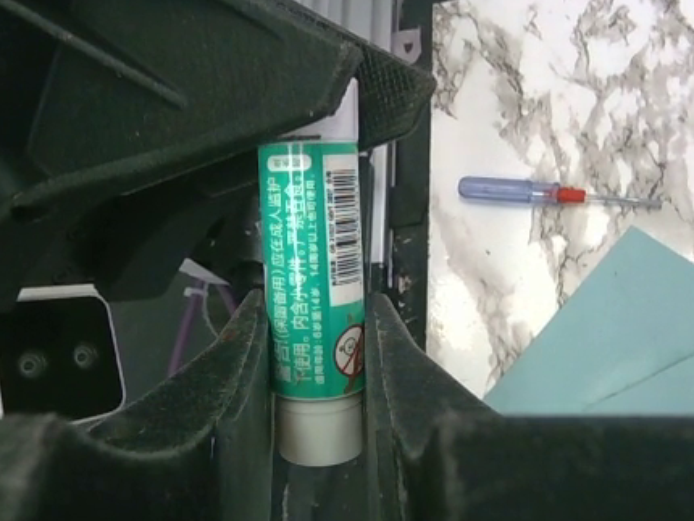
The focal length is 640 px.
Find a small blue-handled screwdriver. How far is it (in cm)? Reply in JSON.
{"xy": [480, 187], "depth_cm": 44.3}
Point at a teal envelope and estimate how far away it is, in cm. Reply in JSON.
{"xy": [656, 339], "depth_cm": 37.4}
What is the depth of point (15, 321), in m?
0.195
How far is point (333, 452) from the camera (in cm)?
11.8
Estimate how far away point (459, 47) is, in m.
0.513
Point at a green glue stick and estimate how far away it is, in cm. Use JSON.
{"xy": [307, 170], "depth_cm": 11.3}
